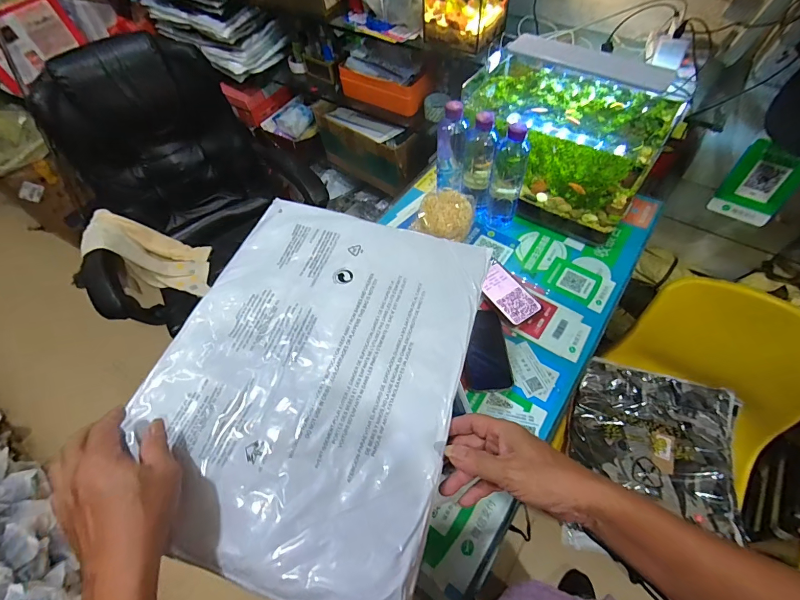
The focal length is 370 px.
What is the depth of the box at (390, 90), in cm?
121.6
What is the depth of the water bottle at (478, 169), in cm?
73.2
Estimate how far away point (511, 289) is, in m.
0.692
